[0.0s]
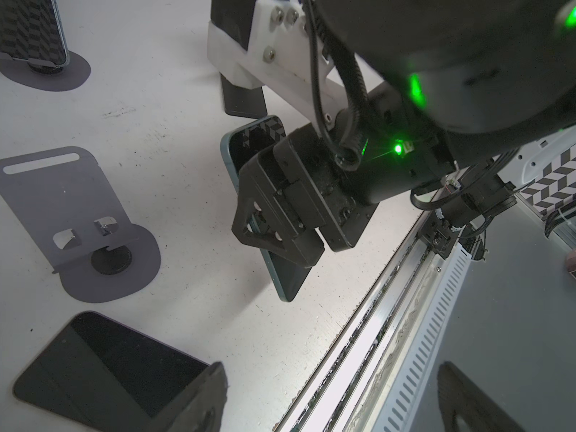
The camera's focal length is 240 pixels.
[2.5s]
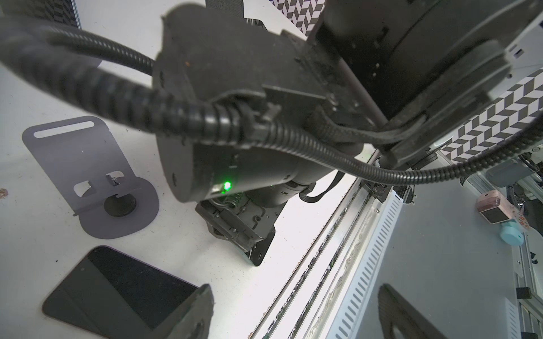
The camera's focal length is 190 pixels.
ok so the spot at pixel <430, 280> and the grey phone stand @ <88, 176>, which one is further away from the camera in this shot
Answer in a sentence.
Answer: It would be the spot at pixel <430, 280>.
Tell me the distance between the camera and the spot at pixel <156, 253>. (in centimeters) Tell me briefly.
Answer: About 25.8 centimetres.
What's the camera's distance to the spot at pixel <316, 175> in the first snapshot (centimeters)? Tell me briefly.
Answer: 12.9 centimetres, roughly.
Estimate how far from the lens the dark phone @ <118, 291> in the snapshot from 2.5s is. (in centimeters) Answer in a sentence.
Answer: Its depth is about 22.8 centimetres.
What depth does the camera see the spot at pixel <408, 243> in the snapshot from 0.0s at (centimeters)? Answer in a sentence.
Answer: Its depth is about 42.1 centimetres.
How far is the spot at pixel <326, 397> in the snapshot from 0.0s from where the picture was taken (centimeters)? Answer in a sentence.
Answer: It's roughly 28.0 centimetres from the lens.
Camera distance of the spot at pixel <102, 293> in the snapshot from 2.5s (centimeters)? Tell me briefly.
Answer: Looks like 22.2 centimetres.
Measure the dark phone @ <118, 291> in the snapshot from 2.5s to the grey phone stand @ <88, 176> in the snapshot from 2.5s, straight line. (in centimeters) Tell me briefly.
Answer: 13.1 centimetres or so.
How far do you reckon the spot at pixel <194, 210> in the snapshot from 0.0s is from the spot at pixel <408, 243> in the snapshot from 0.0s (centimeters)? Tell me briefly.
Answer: Best guess: 35.8 centimetres.
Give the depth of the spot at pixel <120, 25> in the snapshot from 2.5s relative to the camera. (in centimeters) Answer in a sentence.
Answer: I'd estimate 39.4 centimetres.
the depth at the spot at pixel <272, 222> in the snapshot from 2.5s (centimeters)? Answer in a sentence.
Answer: The spot at pixel <272, 222> in the snapshot from 2.5s sits about 19.2 centimetres away.
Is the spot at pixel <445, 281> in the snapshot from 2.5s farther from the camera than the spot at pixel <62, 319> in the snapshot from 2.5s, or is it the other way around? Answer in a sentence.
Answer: The spot at pixel <445, 281> in the snapshot from 2.5s is the more distant one.
